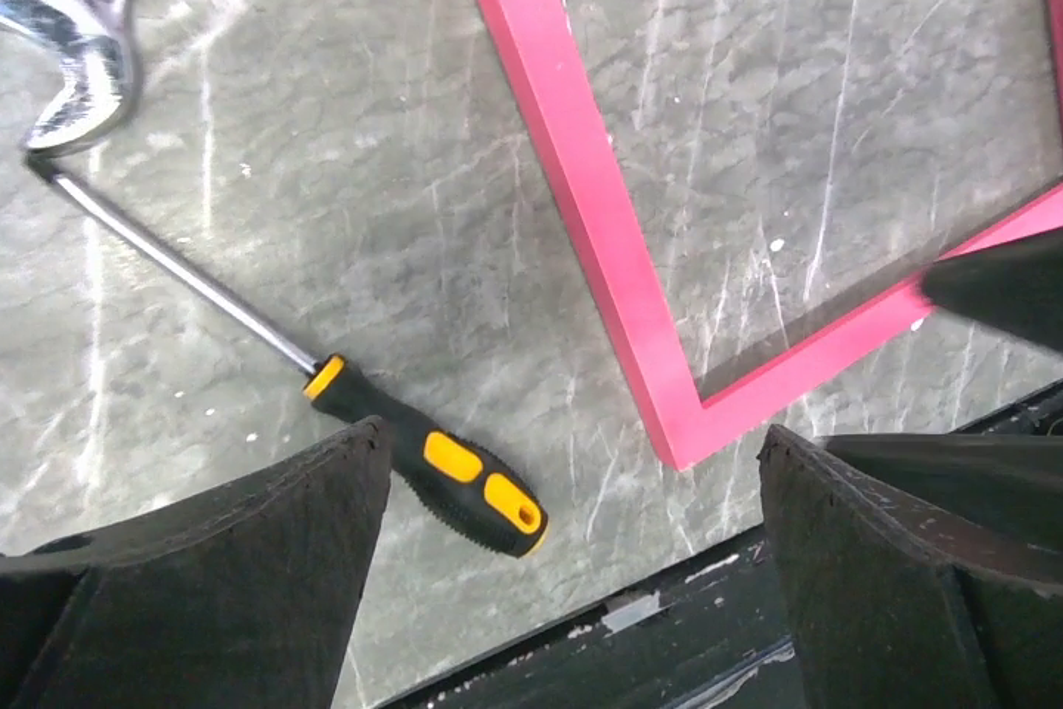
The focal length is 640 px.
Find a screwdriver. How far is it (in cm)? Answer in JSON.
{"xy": [470, 488], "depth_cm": 22.5}
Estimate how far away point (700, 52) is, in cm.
27.1
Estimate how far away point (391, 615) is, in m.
0.248
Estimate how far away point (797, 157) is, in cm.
29.9
